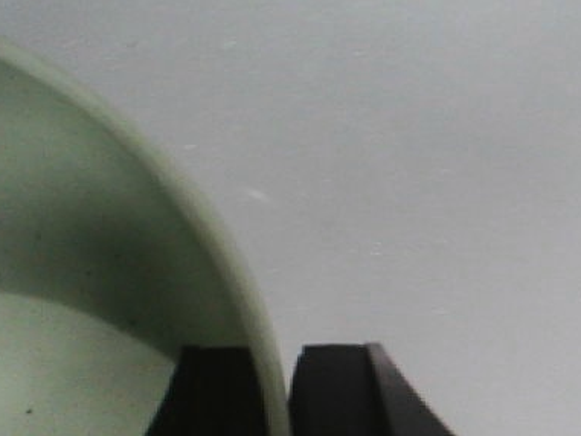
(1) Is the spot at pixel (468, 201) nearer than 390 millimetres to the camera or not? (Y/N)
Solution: Y
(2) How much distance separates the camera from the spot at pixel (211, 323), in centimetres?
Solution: about 17.7 centimetres
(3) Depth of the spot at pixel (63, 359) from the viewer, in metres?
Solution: about 0.180 metres
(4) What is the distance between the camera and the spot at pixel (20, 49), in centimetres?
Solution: about 26.3 centimetres
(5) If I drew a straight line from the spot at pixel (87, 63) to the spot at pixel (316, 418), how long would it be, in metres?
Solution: about 0.201 metres
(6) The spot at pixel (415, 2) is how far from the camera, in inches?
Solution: about 10.6 inches
